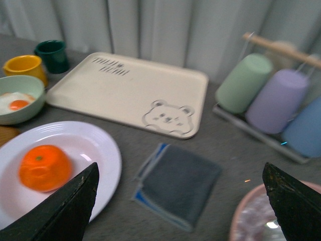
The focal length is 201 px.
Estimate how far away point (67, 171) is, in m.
0.337
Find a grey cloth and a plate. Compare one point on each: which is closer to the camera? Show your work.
Grey cloth: at (178, 183), depth: about 34.6 cm
Plate: at (98, 151), depth: about 38.3 cm
Depths: 34.6 < 38.3
Closer to the camera: grey cloth
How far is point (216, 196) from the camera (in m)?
0.351
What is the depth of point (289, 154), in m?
0.422
